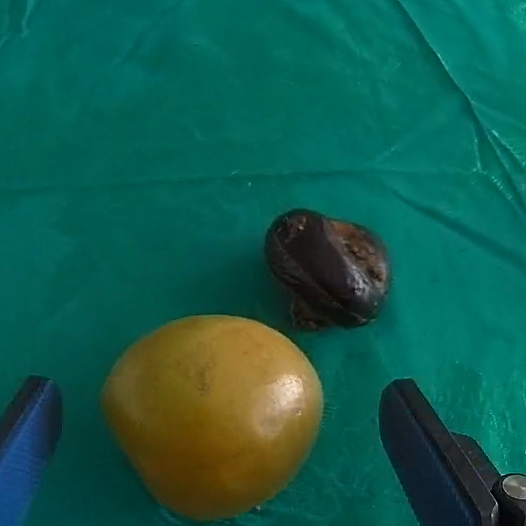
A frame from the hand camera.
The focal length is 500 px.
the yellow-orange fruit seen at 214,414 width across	4.6 cm
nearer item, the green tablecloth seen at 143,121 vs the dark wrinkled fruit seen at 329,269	the dark wrinkled fruit
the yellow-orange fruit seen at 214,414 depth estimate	9.7 cm
